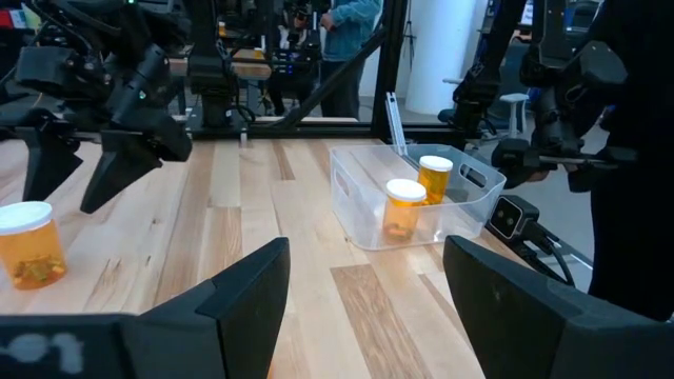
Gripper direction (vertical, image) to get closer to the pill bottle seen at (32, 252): down.
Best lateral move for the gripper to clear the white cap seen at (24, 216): right.
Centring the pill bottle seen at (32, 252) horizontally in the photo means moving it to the right.
